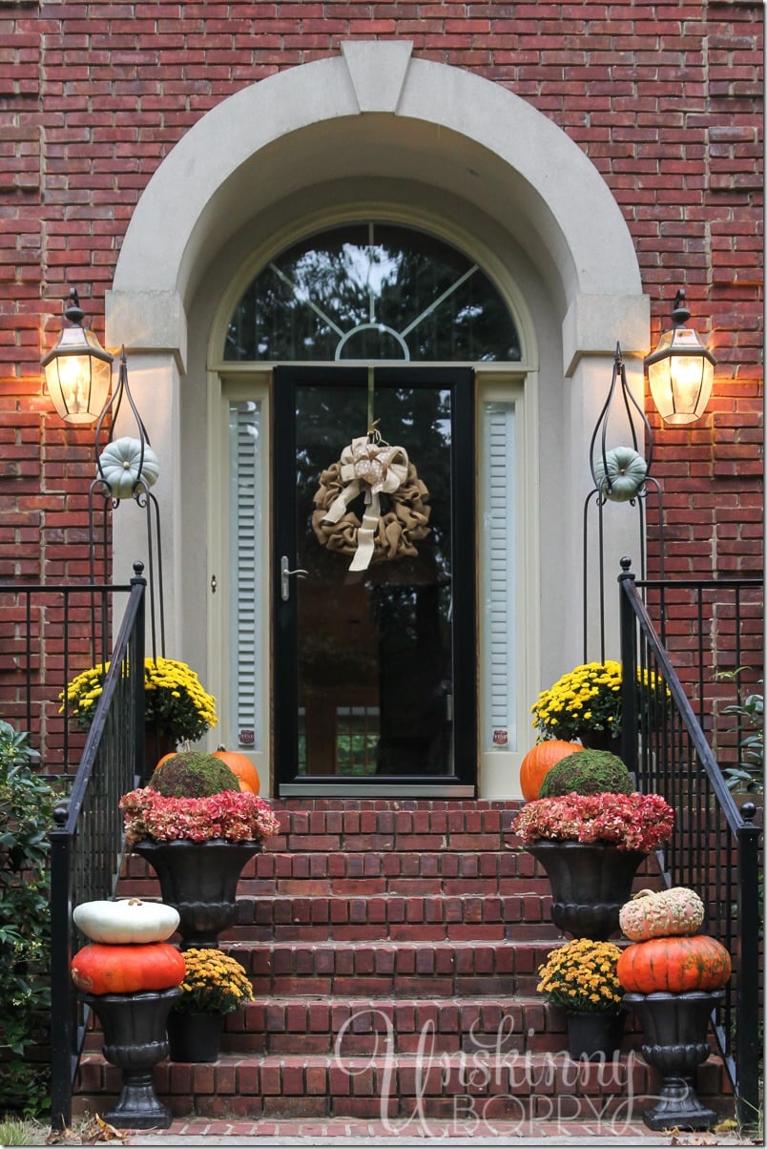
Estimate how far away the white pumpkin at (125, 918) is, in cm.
468.8
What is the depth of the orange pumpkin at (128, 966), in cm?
461.7
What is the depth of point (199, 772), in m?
5.332
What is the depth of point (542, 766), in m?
6.363
